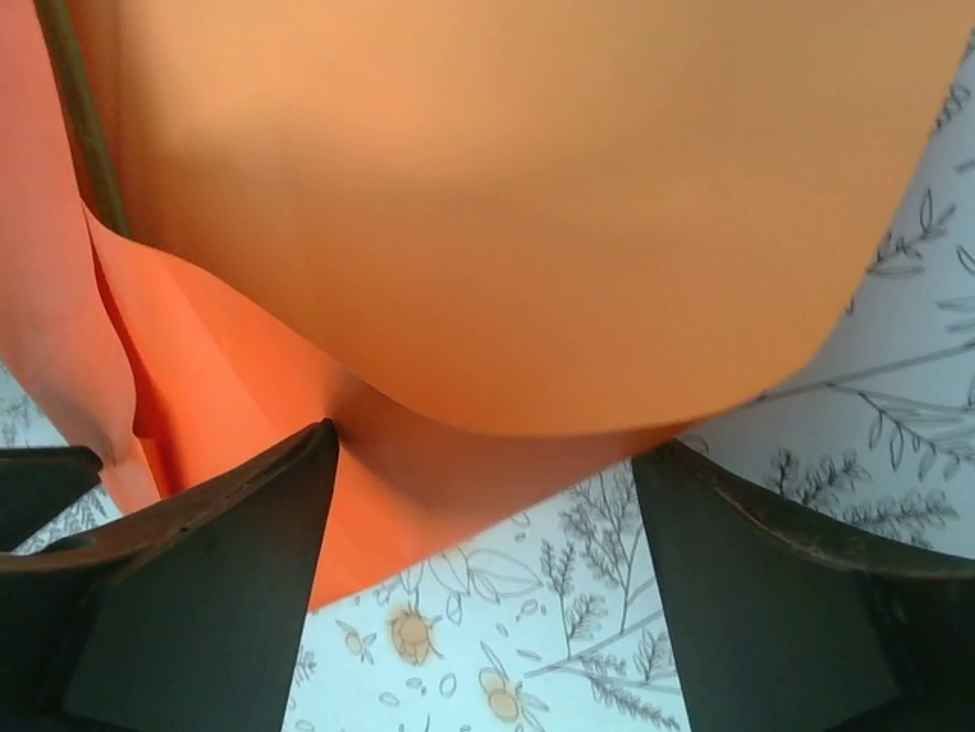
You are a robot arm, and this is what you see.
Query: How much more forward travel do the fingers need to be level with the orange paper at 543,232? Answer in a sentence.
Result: In the gripper's forward direction, the gap from the tips to the orange paper at 543,232 measures 1.6 inches.
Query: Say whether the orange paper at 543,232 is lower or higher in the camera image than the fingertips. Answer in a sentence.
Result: In the camera image, the orange paper at 543,232 appears higher than the fingertips.
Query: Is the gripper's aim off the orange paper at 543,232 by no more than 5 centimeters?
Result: yes
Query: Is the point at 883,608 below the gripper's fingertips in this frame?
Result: Yes.
